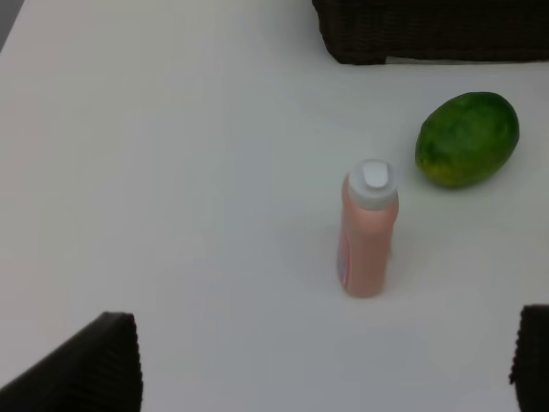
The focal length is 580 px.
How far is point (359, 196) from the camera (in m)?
0.32
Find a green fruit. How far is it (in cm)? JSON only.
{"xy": [469, 138], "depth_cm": 40.9}
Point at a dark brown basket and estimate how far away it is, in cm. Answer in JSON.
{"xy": [534, 10], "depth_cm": 47.7}
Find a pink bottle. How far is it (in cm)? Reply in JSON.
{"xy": [370, 205], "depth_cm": 31.9}
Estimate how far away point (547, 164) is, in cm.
47.0
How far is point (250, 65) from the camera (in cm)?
54.5
